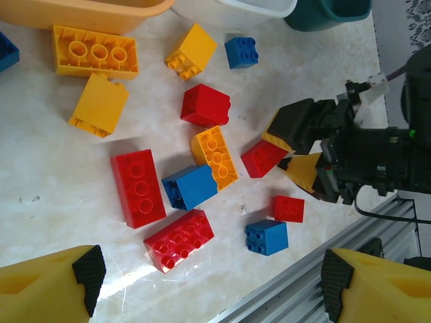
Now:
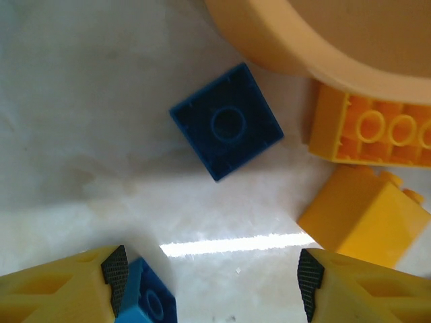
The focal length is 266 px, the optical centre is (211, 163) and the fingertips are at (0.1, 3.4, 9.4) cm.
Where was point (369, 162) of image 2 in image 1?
[84, 67]
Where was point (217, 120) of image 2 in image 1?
out of view
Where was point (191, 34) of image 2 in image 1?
out of view
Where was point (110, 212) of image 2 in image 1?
out of view
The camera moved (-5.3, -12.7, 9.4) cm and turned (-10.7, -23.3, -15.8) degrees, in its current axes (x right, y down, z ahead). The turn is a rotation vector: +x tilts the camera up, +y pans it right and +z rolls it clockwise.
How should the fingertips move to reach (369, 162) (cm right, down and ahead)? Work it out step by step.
Match in image 1: (84, 67)
Lens distortion: small
Without the rotation = (84, 67) rotated by (10.7, 23.3, 15.8) degrees = (231, 0)
Disparity in y = 0 - 162 = -162 px
Pixels from centre = 0 - 163 = -163 px
Depth = (focal length * move down - pixels from centre * move ahead) / disparity = (266 * (-12.7) - (-163) * 9.4) / (-162) = (-3378.2 - (-1532.2)) / (-162) = -1846 / (-162) = 11.4 cm
Right of the camera = (x - centre x) * depth / focal length = (369 - 211) * 11.4 / 266 = 6.8 cm
Down from the camera = (y - centre y) * depth / focal length = (162 - 163) * 11.4 / 266 = 0.0 cm
From the fingertips = (right, down, depth) - fingertips = (6.8, 0.0, 11.4) - (0.1, 3.4, 9.4) = (6.7, -3.4, 2.0) cm
Between the fingers? no
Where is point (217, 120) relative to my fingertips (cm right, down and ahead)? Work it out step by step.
Match in image 1: out of view, so can't triangulate
Estimated depth ~ 9.8 cm
Right of the camera = (x - centre x) * depth / focal length = (217 - 211) * 9.8 / 266 = 0.2 cm
Down from the camera = (y - centre y) * depth / focal length = (120 - 163) * 9.8 / 266 = -1.6 cm
From the fingertips = (right, down, depth) - fingertips = (0.2, -1.6, 9.8) - (0.1, 3.4, 9.4) = (0.1, -5.0, 0.4) cm
Between the fingers? no
